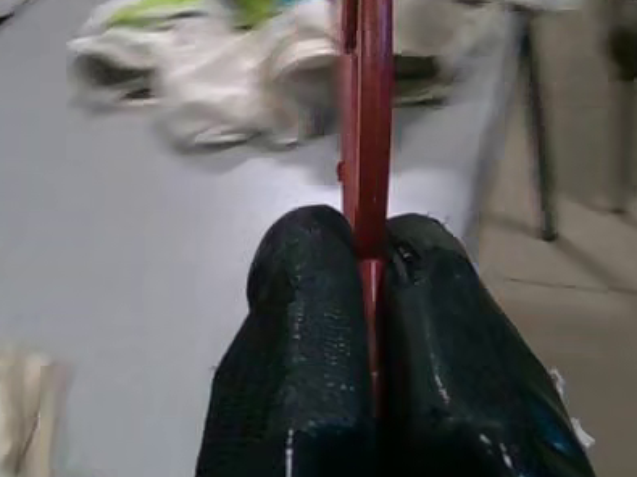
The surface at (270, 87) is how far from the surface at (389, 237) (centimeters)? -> My estimate is 35 cm.
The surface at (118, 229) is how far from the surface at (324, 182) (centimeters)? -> My estimate is 14 cm.
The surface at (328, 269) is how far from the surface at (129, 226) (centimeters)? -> My estimate is 37 cm.
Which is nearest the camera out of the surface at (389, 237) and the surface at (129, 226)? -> That's the surface at (389, 237).
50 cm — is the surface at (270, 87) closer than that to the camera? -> yes
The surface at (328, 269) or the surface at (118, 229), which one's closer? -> Closer: the surface at (328, 269)
